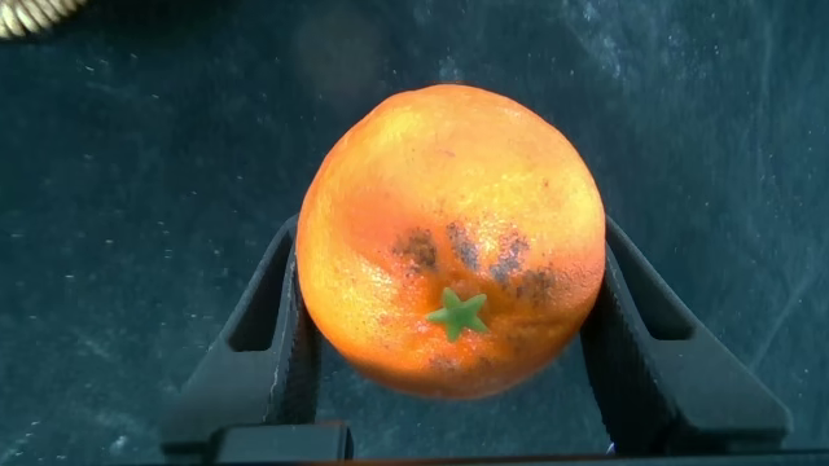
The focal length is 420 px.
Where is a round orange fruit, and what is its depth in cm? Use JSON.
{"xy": [450, 233], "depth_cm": 7.4}
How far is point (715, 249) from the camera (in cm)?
22.3
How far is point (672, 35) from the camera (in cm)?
21.1
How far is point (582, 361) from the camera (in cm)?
18.9
